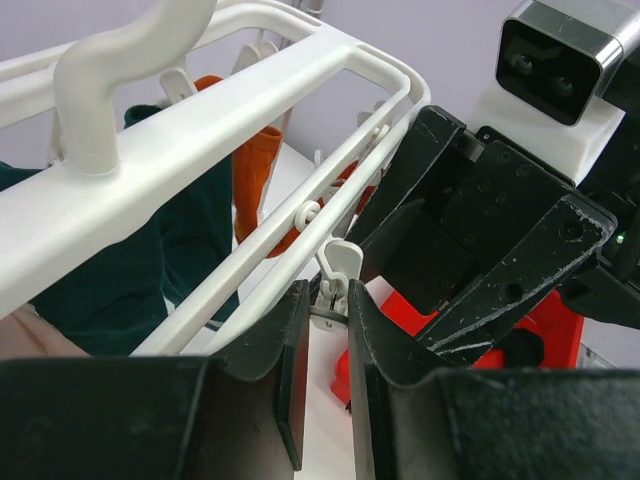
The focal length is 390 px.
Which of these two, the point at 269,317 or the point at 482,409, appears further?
the point at 269,317

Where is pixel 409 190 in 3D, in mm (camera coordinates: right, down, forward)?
(39, -23, 179)

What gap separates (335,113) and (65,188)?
71.6 cm

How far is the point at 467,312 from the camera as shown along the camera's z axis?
6.27 inches

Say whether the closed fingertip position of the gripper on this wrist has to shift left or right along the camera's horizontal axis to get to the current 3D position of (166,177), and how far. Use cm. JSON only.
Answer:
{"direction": "left", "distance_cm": 4.6}

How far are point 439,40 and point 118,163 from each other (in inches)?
24.68

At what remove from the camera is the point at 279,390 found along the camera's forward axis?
6.3cm

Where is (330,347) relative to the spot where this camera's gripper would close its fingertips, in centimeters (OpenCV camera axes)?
(0.7, 13.4, 41.0)

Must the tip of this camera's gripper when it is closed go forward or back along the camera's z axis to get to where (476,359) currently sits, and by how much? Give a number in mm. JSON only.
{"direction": "forward", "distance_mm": 36}

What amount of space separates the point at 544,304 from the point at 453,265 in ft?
2.125

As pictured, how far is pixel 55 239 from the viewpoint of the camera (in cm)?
9.3

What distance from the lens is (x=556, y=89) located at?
15.2cm

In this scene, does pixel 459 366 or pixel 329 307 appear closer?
pixel 459 366

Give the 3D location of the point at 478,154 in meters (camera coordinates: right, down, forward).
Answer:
(0.072, -0.040, 0.182)

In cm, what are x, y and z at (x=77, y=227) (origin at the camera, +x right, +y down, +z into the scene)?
(-6.2, -0.3, 9.6)

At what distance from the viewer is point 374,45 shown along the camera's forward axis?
0.660 m

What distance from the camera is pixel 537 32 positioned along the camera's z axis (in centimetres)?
14.0

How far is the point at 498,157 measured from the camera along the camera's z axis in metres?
0.172

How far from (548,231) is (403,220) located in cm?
6.3

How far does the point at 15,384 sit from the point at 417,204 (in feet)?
0.576

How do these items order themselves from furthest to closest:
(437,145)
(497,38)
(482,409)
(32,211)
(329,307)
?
(497,38)
(437,145)
(329,307)
(32,211)
(482,409)

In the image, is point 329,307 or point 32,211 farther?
point 329,307

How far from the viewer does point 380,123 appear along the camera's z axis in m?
0.179

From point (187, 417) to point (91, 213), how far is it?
0.083m

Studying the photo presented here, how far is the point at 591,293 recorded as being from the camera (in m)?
0.242

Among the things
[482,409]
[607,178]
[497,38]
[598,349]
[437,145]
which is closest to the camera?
[482,409]

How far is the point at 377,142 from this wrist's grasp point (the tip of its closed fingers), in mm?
72
